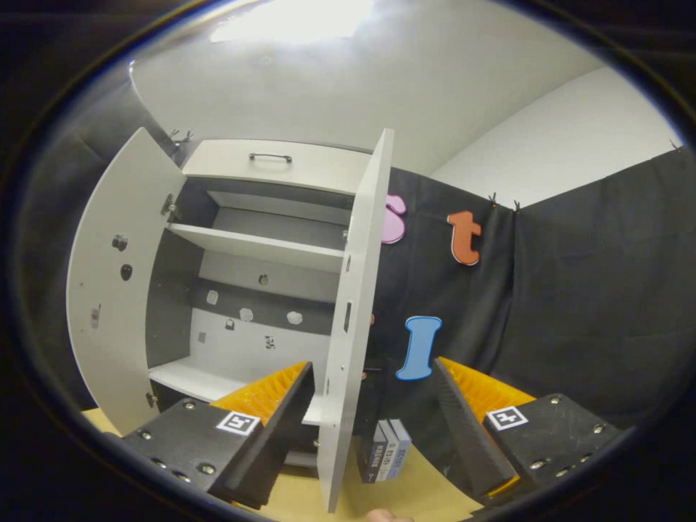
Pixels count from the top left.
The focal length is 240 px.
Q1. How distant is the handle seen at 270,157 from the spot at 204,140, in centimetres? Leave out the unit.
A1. 27.5

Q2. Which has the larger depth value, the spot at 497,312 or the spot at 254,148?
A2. spot at 497,312

